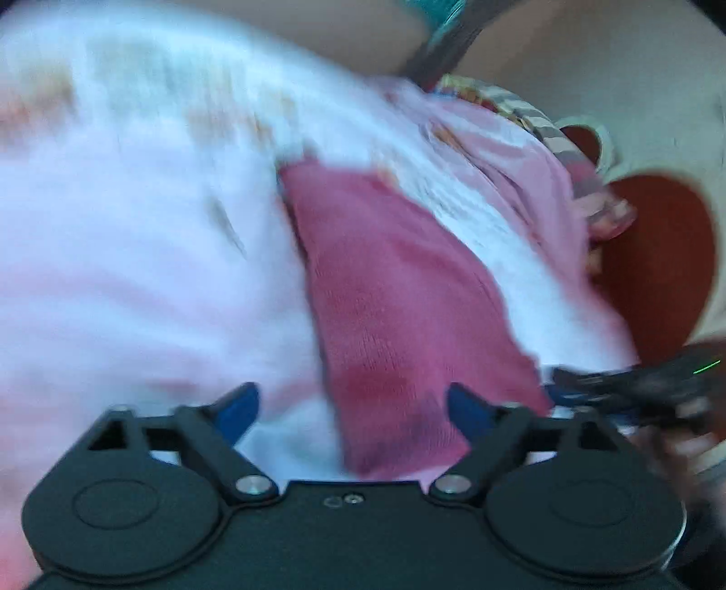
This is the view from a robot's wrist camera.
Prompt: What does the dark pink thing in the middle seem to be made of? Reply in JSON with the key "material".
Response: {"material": "fabric"}

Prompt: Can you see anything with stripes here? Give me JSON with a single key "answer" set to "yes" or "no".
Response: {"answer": "yes"}

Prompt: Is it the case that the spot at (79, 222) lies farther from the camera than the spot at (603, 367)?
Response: No

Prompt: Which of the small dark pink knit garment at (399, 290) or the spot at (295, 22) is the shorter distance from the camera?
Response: The small dark pink knit garment at (399, 290)

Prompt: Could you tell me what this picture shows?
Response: A dark pink piece of cloth lies on a pale pink and white patterned sheet, with a black gripper in the foreground and more cloth items behind.

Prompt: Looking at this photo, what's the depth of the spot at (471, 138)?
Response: 0.715m

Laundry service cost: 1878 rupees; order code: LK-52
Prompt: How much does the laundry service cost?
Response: The laundry service costs 1878 rupees.

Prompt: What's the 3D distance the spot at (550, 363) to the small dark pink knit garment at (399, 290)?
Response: 0.284m

